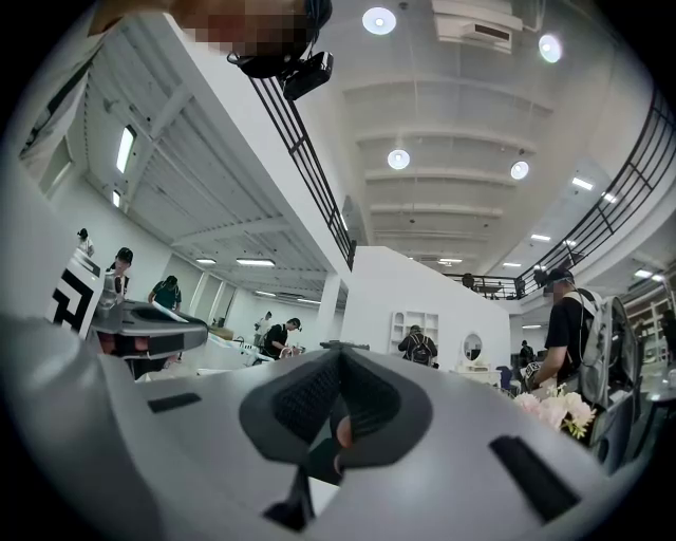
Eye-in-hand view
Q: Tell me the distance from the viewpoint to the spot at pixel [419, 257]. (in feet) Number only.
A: 28.4
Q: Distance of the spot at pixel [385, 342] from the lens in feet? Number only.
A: 11.1
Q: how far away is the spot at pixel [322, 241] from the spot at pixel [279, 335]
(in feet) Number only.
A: 6.3
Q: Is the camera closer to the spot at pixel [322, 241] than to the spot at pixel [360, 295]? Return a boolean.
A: true
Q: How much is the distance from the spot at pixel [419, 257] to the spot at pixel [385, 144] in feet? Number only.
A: 20.8
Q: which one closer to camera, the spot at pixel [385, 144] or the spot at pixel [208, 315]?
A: spot at pixel [385, 144]
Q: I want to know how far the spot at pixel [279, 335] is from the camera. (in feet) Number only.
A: 9.2
